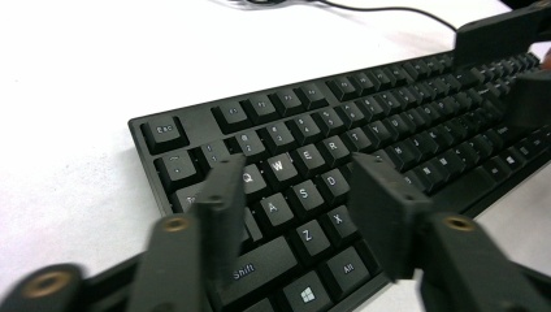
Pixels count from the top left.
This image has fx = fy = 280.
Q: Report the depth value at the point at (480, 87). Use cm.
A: Looks like 24.8 cm.
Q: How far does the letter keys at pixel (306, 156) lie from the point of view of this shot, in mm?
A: It's 155 mm away.
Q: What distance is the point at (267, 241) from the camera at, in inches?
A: Somewhere near 5.2 in.
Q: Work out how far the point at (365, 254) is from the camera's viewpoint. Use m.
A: I'd estimate 0.137 m.
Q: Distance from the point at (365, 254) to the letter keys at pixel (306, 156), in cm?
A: It comes to 5.8 cm.
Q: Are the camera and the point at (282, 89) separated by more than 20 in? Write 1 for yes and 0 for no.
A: 0
